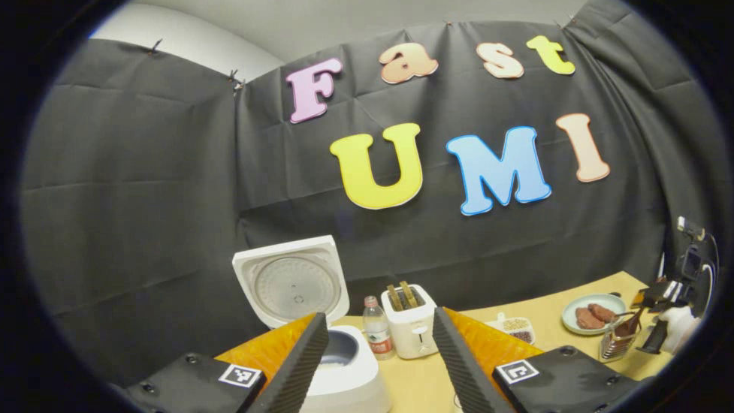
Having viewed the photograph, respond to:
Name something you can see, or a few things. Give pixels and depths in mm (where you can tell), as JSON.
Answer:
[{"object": "wire chopstick holder", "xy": [617, 345]}, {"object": "rice cooker", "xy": [335, 375], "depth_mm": 322}, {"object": "white toaster", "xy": [410, 321], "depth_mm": 518}, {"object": "small water bottle", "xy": [374, 328]}]

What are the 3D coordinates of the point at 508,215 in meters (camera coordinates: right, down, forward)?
(0.505, 0.036, 0.749)

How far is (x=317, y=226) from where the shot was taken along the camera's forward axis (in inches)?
37.51

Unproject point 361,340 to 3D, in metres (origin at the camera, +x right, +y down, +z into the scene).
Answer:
(-0.015, 0.349, 0.472)

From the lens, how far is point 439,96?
808mm

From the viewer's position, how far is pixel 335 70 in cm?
94.5

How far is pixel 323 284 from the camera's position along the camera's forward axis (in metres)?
0.560

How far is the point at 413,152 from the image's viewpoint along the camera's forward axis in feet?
2.768

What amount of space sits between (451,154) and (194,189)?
102.9 cm

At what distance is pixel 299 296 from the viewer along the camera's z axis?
553 millimetres

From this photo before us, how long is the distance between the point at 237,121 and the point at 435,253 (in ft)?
3.935

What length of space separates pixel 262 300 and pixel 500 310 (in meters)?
0.733

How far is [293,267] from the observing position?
52.9 centimetres

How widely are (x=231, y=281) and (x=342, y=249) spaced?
523 mm

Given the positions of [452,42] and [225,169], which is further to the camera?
[225,169]

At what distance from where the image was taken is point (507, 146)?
730mm

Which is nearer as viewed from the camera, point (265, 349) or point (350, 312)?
point (265, 349)

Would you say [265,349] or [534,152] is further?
[534,152]
